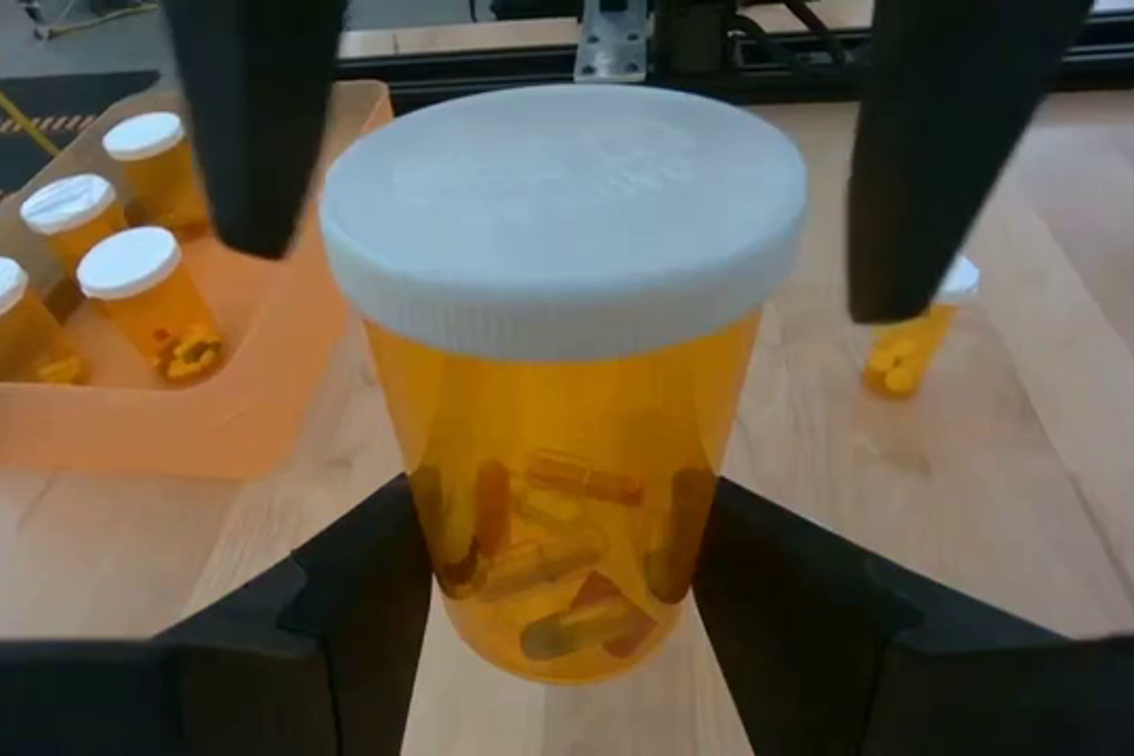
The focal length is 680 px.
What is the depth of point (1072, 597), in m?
0.22
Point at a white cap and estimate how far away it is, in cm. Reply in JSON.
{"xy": [561, 221], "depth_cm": 5.5}
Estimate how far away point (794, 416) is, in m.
0.29
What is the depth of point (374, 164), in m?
0.07
